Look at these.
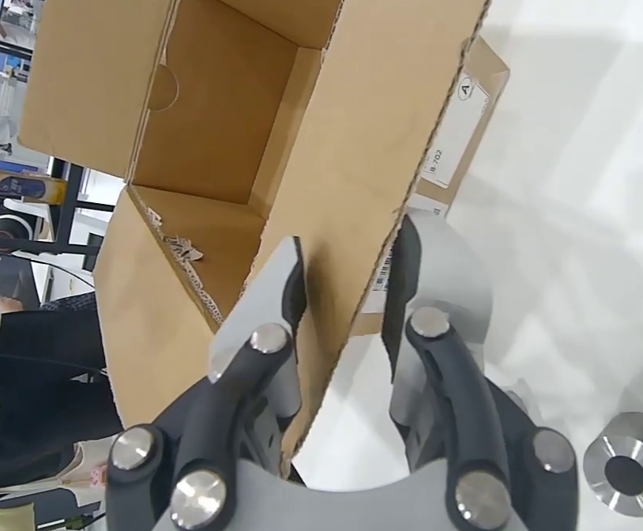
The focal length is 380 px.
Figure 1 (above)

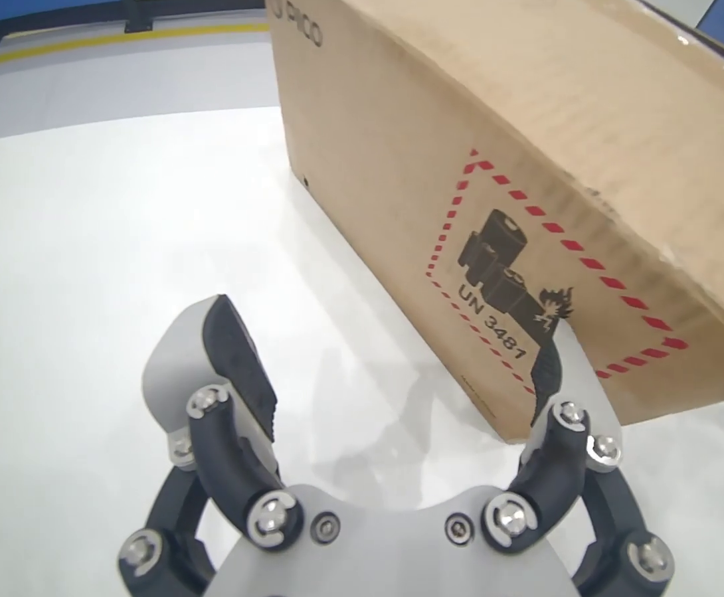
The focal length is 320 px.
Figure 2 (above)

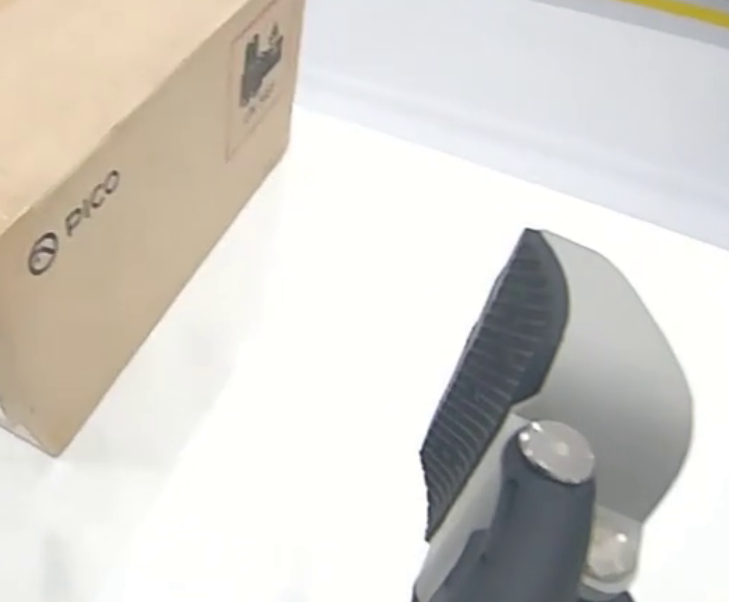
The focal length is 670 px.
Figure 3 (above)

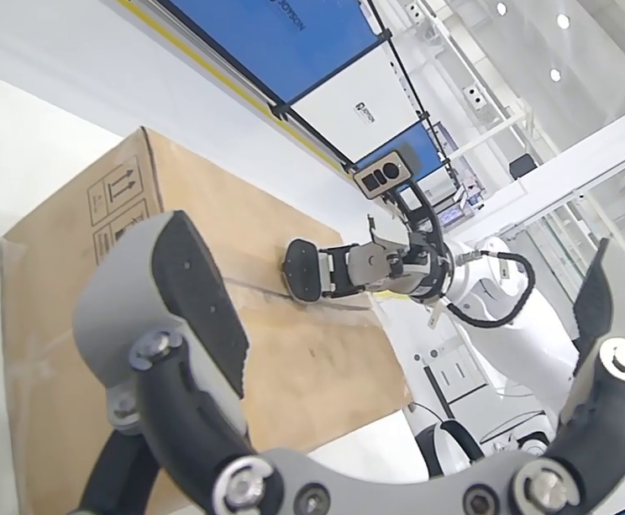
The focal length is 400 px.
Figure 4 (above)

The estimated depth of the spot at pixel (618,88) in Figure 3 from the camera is 1783 millimeters.
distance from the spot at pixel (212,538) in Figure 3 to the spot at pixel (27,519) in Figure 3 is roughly 92 millimeters
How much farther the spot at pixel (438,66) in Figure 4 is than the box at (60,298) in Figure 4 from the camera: 7481 millimeters.
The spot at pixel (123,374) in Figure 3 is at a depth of 377 millimeters.
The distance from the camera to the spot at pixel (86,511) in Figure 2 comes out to 173 millimeters.
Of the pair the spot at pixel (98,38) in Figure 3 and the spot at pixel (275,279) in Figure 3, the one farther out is the spot at pixel (275,279) in Figure 3.
